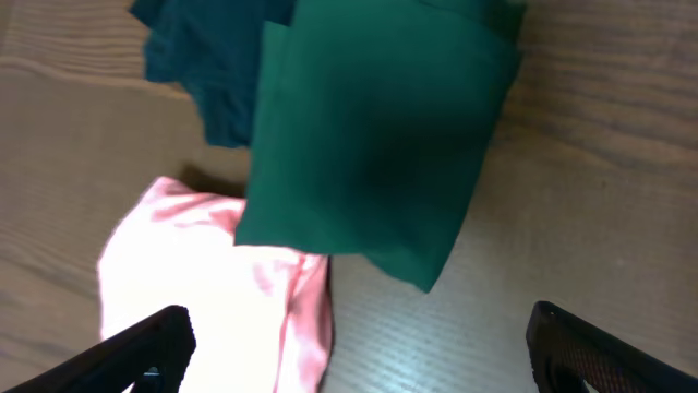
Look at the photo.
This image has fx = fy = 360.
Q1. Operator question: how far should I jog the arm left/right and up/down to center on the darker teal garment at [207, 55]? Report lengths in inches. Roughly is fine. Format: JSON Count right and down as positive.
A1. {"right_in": -4, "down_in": -2}

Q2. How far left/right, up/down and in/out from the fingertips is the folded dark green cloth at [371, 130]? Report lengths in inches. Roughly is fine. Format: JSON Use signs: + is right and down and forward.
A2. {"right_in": 0, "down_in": -1, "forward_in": 4}

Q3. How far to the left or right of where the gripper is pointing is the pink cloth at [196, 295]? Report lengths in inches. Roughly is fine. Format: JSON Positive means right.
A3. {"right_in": -4}

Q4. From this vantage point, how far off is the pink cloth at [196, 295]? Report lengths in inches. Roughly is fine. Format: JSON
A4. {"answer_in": 9}

